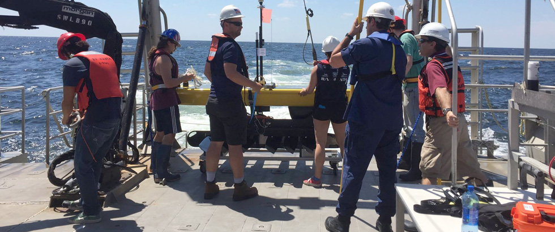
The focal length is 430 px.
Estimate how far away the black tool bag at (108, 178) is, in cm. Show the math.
Edge pixels: (107, 165), (107, 192)
Actual span ≈ 27.5 cm
Span in pixels = 192 - 165 = 27 px
Depth = focal length * actual span / span in pixels = 430 * 27.5 / 27 = 438.0 cm
